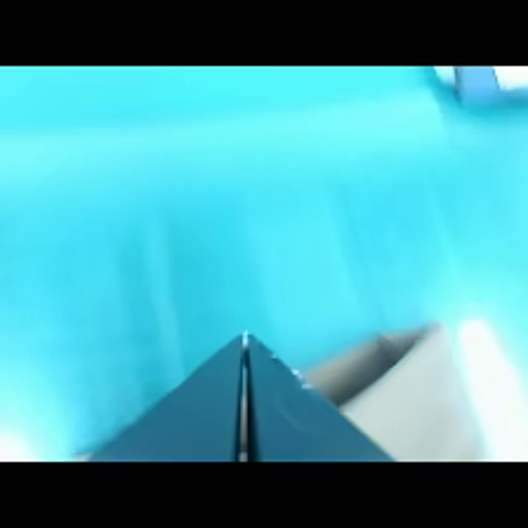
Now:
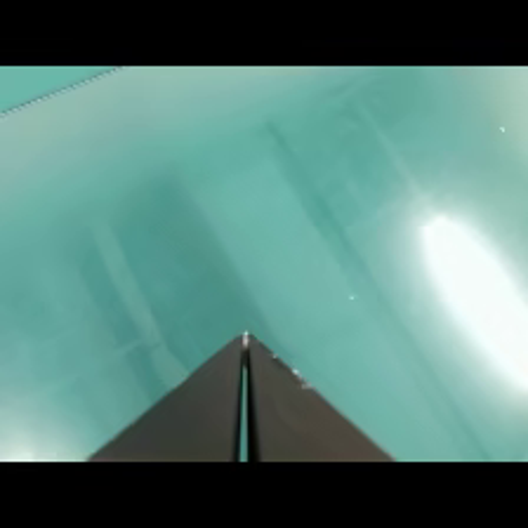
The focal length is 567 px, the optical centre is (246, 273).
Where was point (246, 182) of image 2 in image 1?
[422, 266]
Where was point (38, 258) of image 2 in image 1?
[222, 279]
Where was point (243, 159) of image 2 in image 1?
[424, 243]
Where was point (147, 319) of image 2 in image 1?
[306, 368]
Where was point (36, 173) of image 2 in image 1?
[237, 199]
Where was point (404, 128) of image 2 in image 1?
out of view
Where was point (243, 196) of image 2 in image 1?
[417, 279]
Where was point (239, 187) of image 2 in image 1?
[415, 268]
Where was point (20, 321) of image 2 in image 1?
[193, 333]
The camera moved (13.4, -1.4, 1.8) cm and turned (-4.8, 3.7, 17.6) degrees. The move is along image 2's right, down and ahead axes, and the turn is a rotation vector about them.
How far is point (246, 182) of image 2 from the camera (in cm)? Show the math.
Match in image 1: (422, 266)
Lens distortion: small
With the camera's turn undone = (422, 266) rotated by (4.8, -3.7, -17.6) degrees = (367, 173)
Disparity in x = 367 - 246 = 121 px
Pixels from centre = 367 - 246 = 121 px
Depth = (focal length · move right - pixels from centre · move ahead) / disparity = (567 · 13.4 - 121 · 1.8) / 121 = (7597.8 - 217.8) / 121 = 7380 / 121 = 61.0 cm
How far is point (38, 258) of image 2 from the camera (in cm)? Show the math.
Match in image 1: (222, 279)
Lens distortion: small
With the camera's turn undone = (222, 279) rotated by (4.8, -3.7, -17.6) degrees = (181, 245)
Disparity in x = 181 - 38 = 143 px
Pixels from centre = 181 - 246 = -65 px
Depth = (focal length · move right - pixels from centre · move ahead) / disparity = (567 · 13.4 - (-65) · 1.8) / 143 = (7597.8 - (-117)) / 143 = 7714.8 / 143 = 53.9 cm
